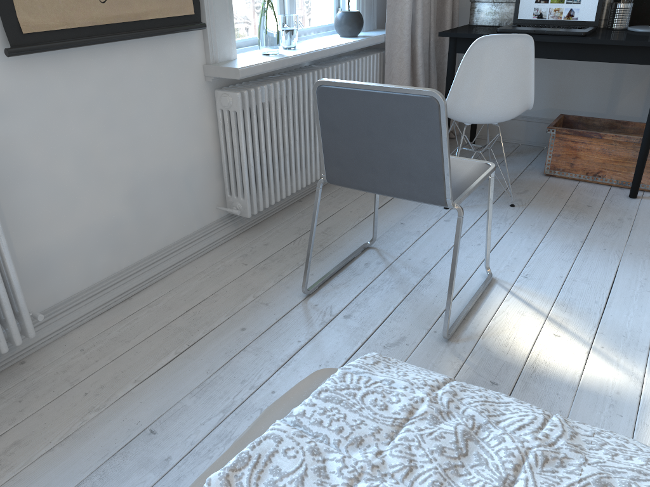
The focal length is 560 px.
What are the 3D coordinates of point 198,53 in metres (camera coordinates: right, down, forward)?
(-0.49, -0.78, 2.20)

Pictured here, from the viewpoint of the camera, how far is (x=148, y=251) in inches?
87.0

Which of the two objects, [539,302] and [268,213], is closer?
[539,302]

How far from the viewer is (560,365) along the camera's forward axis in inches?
67.3

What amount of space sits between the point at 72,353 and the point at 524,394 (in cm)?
140

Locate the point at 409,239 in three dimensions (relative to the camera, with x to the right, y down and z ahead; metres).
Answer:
(0.38, -0.06, 2.50)

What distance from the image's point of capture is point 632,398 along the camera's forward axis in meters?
1.58

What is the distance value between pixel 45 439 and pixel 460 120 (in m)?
2.12

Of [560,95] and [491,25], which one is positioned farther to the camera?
[560,95]

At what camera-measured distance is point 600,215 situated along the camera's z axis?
2.70 metres

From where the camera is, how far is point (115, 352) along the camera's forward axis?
181 cm

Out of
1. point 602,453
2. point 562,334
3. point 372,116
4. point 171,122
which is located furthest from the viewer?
point 171,122

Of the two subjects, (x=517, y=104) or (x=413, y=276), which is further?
(x=517, y=104)

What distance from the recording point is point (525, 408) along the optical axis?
2.46 feet

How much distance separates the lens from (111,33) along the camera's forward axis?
5.94ft

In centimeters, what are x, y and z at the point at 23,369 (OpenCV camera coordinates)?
(-93, 36, 174)

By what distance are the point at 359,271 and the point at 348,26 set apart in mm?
1398

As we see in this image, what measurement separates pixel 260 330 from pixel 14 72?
1.07m

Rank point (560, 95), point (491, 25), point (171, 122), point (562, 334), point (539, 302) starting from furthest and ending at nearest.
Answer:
1. point (560, 95)
2. point (491, 25)
3. point (171, 122)
4. point (539, 302)
5. point (562, 334)

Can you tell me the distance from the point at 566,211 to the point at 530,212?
0.17 metres

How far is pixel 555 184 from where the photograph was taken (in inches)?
121

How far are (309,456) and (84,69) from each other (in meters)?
1.60

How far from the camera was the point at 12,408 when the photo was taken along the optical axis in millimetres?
1583
